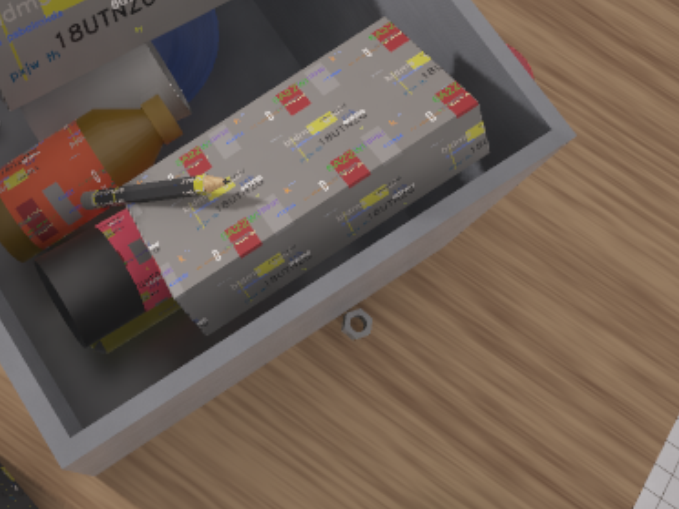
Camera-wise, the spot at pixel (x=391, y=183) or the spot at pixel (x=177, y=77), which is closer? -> The spot at pixel (x=391, y=183)
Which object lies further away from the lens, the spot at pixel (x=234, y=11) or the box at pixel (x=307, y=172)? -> The spot at pixel (x=234, y=11)
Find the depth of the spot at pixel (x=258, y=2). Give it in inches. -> About 27.0 inches
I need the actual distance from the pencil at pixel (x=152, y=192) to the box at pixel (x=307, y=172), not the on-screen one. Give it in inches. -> About 3.2 inches
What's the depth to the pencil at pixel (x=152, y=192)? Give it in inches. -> About 17.5 inches
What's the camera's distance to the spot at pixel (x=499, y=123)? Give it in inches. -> About 19.6 inches
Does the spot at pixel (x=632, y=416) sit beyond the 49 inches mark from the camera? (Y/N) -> N
